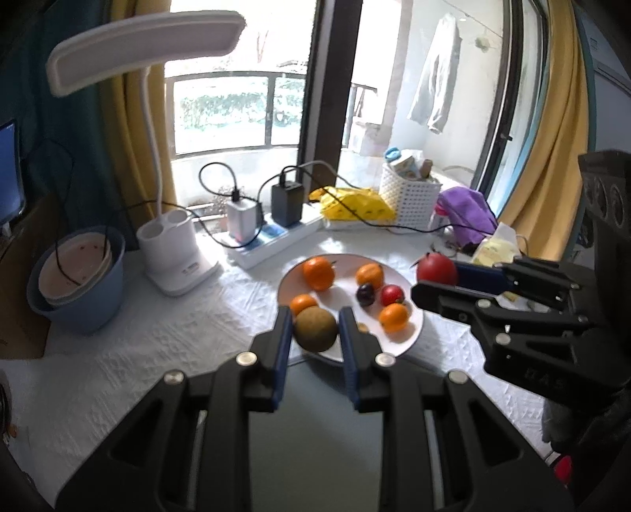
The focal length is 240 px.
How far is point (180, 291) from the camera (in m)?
0.280
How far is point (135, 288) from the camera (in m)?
0.273
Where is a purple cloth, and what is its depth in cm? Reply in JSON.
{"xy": [469, 212], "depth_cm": 44.4}
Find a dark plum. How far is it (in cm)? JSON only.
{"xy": [366, 294], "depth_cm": 28.7}
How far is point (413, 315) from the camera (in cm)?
26.9
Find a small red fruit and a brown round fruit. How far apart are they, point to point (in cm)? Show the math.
Small red fruit: at (392, 295), depth ≈ 28.6 cm
Brown round fruit: at (316, 329), depth ≈ 11.3 cm
Difference across the image ≈ 9.8 cm
Depth difference = 28.6 − 11.3 = 17.3 cm
Distance = √(difference across the image² + depth difference²) = √(9.8² + 17.3²) = 19.9 cm
